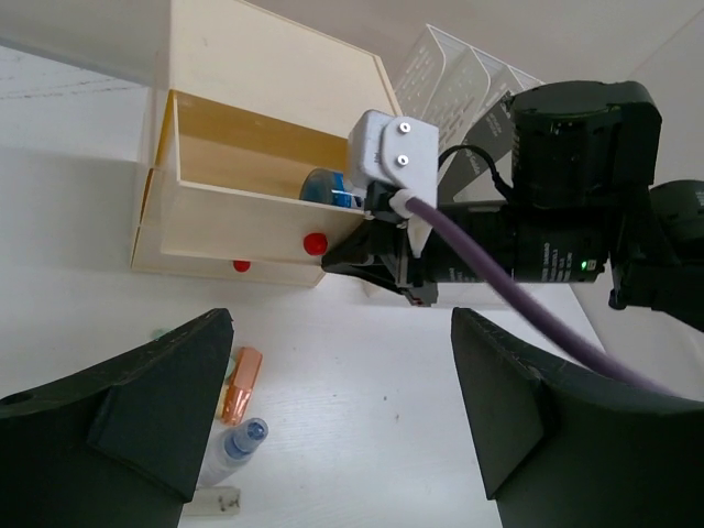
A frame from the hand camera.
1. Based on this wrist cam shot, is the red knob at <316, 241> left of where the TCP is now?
Yes
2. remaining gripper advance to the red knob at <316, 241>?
Approx. 5.8 inches.
